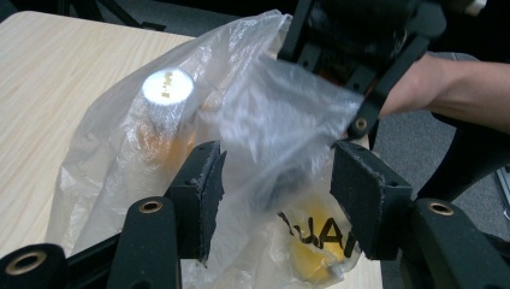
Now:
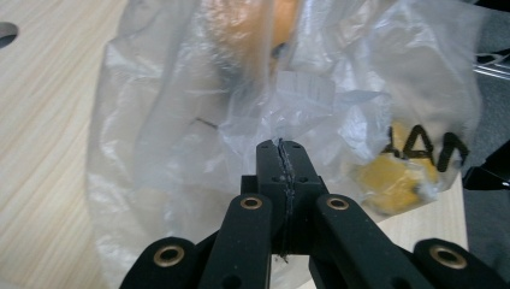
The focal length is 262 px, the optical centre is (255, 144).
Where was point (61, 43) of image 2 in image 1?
[17, 131]
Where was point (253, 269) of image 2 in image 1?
on the gripper
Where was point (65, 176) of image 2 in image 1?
hidden
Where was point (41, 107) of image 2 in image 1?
out of view
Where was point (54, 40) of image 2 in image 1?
[9, 128]
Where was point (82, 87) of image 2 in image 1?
[38, 174]
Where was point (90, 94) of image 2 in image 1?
[46, 181]
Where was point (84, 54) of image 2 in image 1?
[40, 141]
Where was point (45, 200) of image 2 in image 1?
out of view
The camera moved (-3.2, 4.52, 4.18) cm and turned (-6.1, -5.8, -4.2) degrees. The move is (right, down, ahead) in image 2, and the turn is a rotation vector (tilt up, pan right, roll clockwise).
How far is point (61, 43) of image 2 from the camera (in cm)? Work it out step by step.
Same point in image 1: (17, 131)
Lens distortion: small
Without the rotation = (17, 131) rotated by (6.1, 5.8, 4.2) degrees = (61, 90)
Parallax in y = 90 - 43 = 47 px
Pixels from centre = 90 - 144 = -54 px
Depth = (focal length * move down - pixels from centre * move ahead) / parallax = (262 * 4.52 - (-54) * 4.18) / 47 = (1184.24 - (-225.72)) / 47 = 1409.96 / 47 = 30.0 cm
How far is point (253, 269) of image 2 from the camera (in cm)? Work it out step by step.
Same point in image 1: it moves with the camera, so can't triangulate
Depth by eye ≈ 5.0 cm
